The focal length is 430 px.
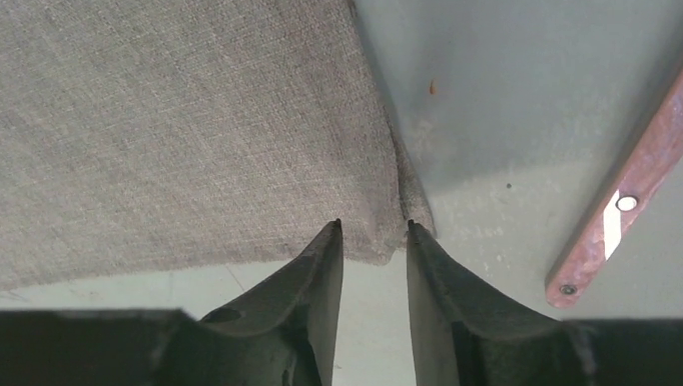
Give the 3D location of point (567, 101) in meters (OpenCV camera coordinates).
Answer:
(0.066, -0.027, 0.120)

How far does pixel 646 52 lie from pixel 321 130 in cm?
9.9

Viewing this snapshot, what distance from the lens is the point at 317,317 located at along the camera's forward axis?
0.088m

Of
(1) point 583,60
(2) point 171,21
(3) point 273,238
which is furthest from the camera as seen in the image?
(3) point 273,238

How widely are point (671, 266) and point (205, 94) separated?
0.583 feet

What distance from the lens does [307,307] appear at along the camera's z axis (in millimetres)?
80

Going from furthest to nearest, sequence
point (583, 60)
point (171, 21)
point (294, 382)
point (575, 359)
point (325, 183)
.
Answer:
point (325, 183) > point (171, 21) > point (583, 60) > point (294, 382) > point (575, 359)

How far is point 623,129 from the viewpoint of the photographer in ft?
0.394

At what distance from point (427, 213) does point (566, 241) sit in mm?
52

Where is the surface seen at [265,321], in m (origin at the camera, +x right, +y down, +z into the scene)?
(-0.012, 0.021, 0.072)

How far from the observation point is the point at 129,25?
0.147m

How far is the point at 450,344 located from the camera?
6.4 cm

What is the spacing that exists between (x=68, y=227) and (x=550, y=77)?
23.9 centimetres

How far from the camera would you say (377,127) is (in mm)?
143

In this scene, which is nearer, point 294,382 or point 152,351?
point 152,351

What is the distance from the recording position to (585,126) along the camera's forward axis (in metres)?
0.123

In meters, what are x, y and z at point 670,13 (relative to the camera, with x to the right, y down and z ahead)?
(0.082, -0.045, 0.099)

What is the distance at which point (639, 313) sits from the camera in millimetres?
164

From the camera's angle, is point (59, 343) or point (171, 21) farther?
point (171, 21)

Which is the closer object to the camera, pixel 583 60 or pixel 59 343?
pixel 59 343

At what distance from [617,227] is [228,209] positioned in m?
0.151

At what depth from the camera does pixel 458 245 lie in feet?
0.552

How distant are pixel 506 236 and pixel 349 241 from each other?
0.064 m
